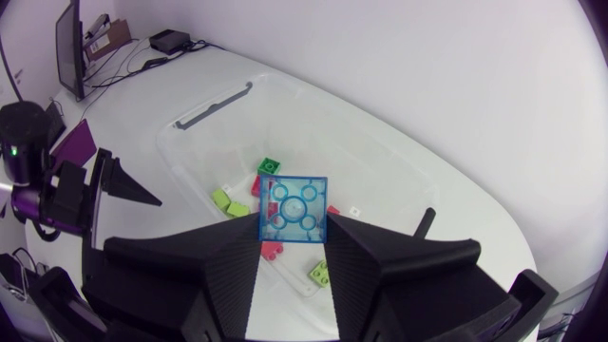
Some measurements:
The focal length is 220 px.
Which has the larger distance to the camera, the point at (x=266, y=101) or the blue brick @ (x=294, y=211)?
[a] the blue brick @ (x=294, y=211) [b] the point at (x=266, y=101)
b
Say how far the blue brick @ (x=294, y=211) is from the point at (x=155, y=211).
[a] 36 cm [b] 96 cm [c] 158 cm [d] 58 cm
a
Is the point at (x=277, y=186) nearer to the point the photo was taken from than the point at (x=178, y=156)?
[a] No [b] Yes
b
Can you tell how far the point at (x=316, y=156) is from the camera?
[a] 30 cm [b] 50 cm [c] 82 cm [d] 135 cm
a
The point at (x=277, y=138) vs the point at (x=351, y=39): is the first one nearer the camera?
[a] Yes [b] No
a
Compute the depth of the point at (x=155, y=211) in camera coordinates.
[a] 20 cm [b] 7 cm [c] 12 cm [d] 33 cm
d
